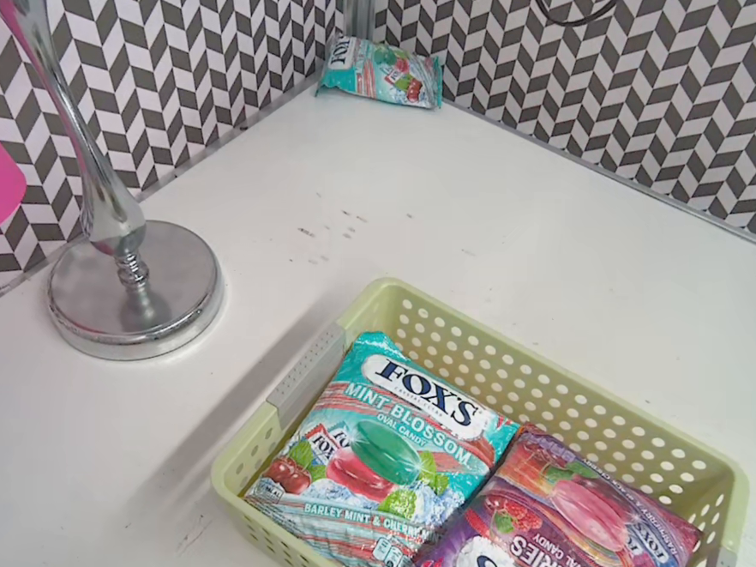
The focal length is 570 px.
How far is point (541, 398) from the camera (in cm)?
43.4
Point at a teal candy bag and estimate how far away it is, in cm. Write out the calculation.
Location: (369, 69)
Opposite edges: (328, 60), (441, 85)
Size in pixels = sqrt((441 - 328)**2 + (85 - 60)**2) = 116 px
Actual size ~ 14.3 cm
Distance = focal length * actual size / size in pixels = 570 * 14.3 / 116 = 70.3 cm
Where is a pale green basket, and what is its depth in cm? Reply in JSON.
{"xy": [483, 363], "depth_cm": 44.1}
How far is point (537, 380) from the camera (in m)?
0.425
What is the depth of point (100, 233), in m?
0.439
